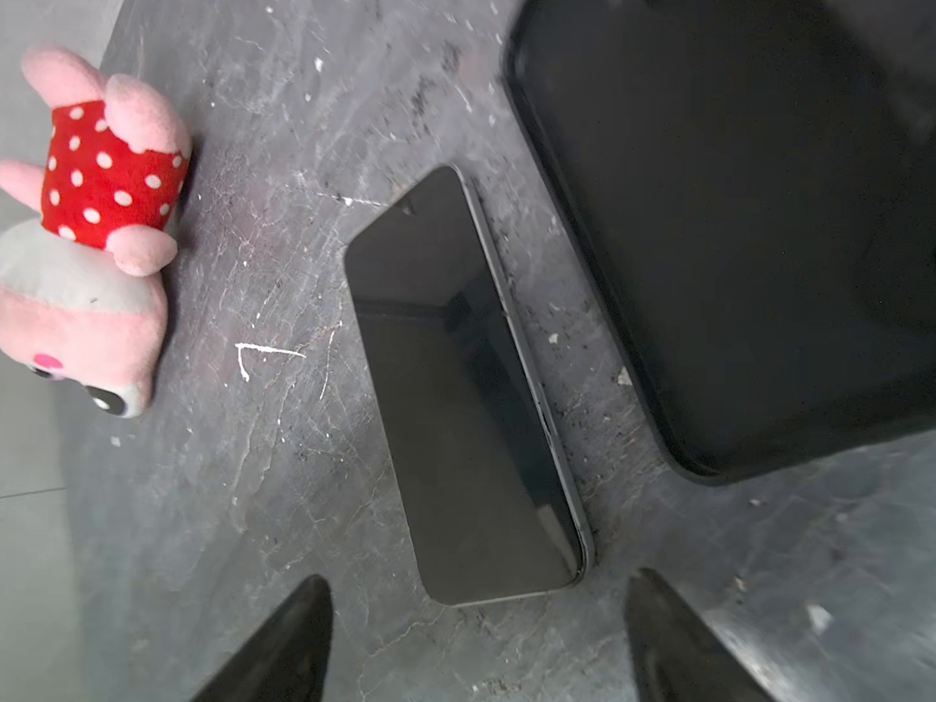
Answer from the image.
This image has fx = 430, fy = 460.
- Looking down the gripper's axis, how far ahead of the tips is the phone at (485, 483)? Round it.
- Approximately 6 centimeters.
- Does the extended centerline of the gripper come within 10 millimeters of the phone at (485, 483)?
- No
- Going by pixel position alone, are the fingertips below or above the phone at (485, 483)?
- Below.
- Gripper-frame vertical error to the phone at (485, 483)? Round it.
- 2 centimeters down.
